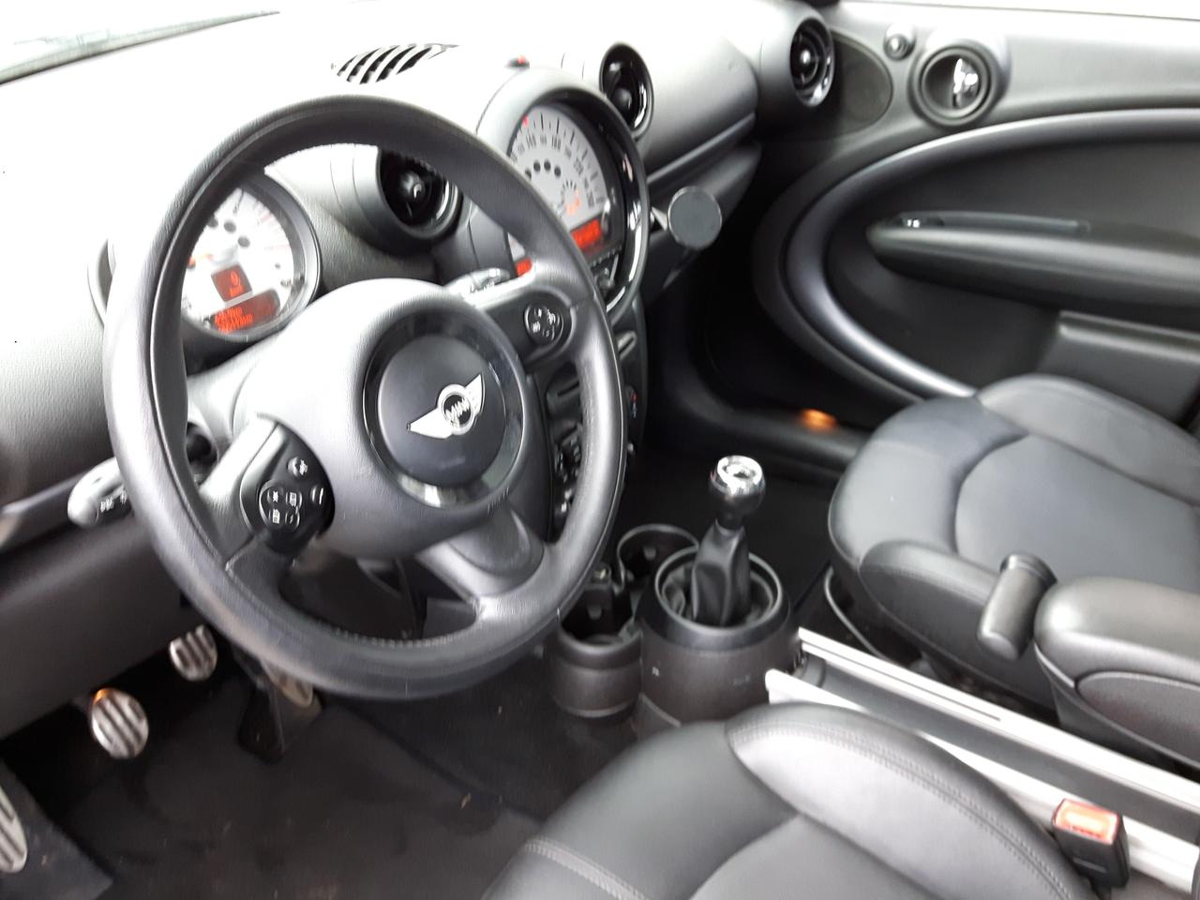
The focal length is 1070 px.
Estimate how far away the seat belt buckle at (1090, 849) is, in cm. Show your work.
Edges: (1094, 805), (1094, 886)
Real span ≈ 6.7 cm
Span in pixels = 886 - 805 = 81 px
Depth = focal length * real span / span in pixels = 1070 * 6.7 / 81 = 88.5 cm
